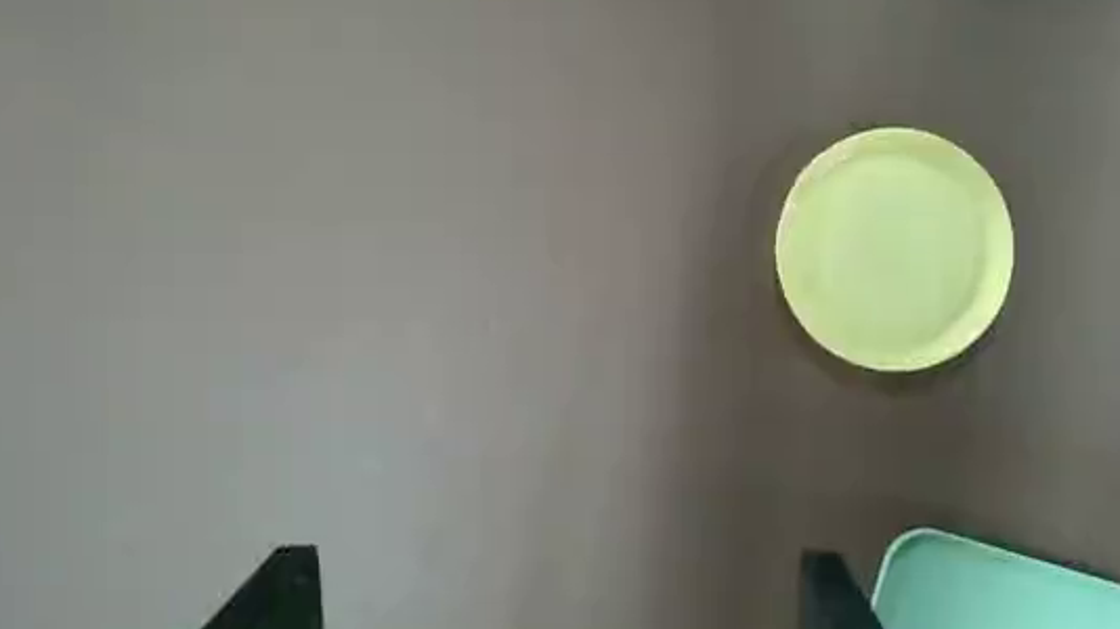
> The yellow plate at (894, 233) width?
roughly 18.5 centimetres
